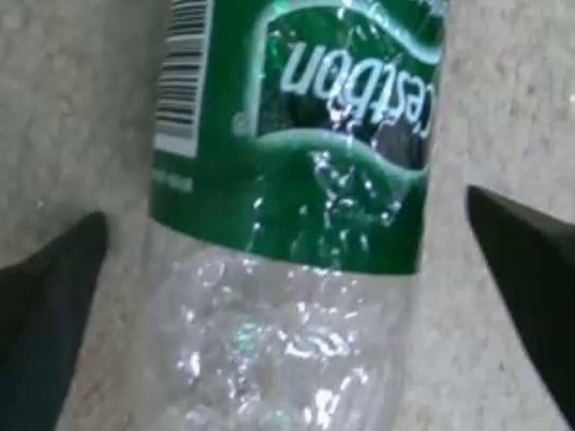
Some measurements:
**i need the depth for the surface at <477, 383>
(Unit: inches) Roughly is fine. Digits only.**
8

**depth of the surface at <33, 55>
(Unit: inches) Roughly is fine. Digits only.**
5

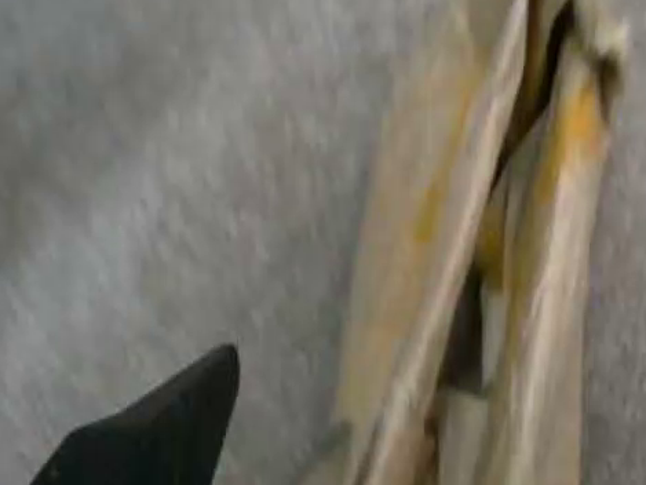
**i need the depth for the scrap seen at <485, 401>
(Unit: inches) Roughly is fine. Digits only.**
5

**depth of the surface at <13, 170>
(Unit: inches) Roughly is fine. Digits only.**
8

